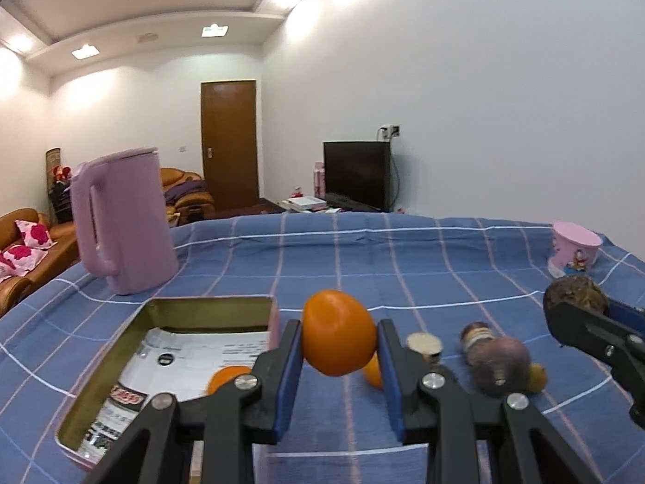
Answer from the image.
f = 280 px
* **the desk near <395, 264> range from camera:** 44 cm
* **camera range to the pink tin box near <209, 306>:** 27 cm
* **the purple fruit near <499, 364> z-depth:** 18 cm
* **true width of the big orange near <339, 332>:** 3 cm
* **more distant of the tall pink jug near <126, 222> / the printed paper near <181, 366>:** The tall pink jug
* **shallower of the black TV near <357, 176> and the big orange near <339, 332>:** The big orange
